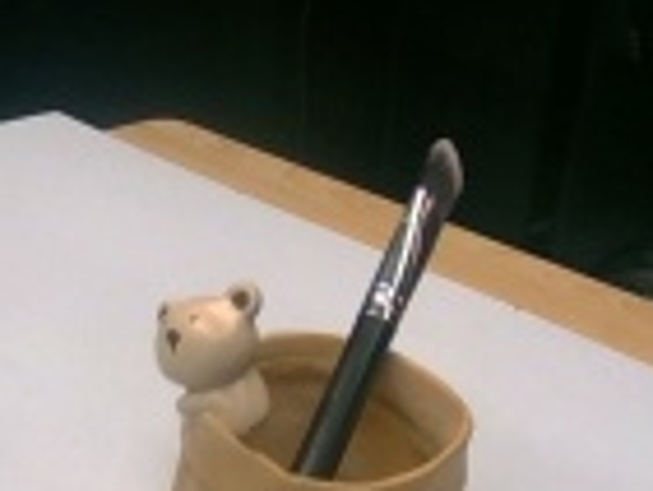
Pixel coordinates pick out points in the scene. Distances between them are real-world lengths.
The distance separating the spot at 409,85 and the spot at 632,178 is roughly 1.6 feet.
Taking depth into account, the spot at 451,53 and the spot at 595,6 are 0.7 feet apart.
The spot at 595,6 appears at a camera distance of 5.1 feet.
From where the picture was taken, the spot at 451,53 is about 5.4 feet away.
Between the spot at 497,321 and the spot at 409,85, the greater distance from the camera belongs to the spot at 409,85.
